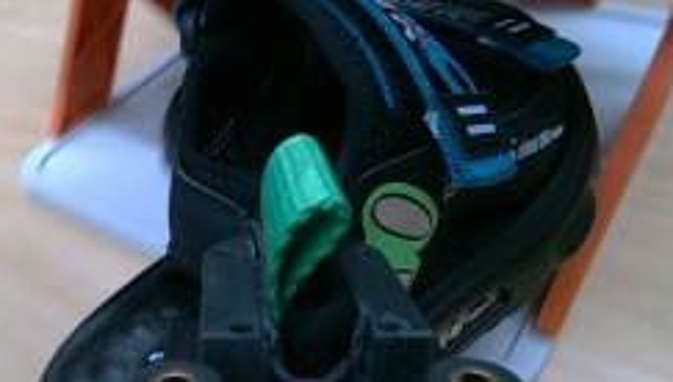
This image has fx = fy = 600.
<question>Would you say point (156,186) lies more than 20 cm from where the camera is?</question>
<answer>Yes</answer>
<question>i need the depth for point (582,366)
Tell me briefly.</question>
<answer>It's about 20.3 cm away.</answer>
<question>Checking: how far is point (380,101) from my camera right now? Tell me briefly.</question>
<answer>12.6 cm from the camera.</answer>
